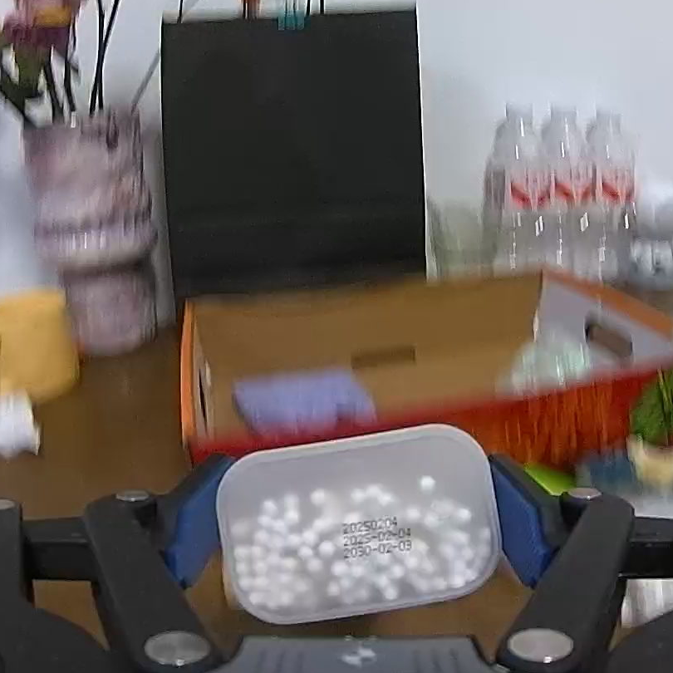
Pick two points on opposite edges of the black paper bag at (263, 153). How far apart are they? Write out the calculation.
Actual span ≈ 25.3 cm
Edges: (163, 160), (422, 144)
Span in pixels = √((422 − 163)² + (160 − 144)²) = 259 px
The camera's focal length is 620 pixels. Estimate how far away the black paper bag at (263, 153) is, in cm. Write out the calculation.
Depth = focal length × actual span / span in pixels = 620 × 25.3 / 259 = 60.6 cm
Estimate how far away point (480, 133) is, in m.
0.73
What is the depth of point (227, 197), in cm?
58.5
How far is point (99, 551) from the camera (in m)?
0.08
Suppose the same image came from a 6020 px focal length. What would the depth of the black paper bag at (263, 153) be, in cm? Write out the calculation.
Depth = focal length × actual span / span in pixels = 6020 × 25.3 / 259 = 588.1 cm
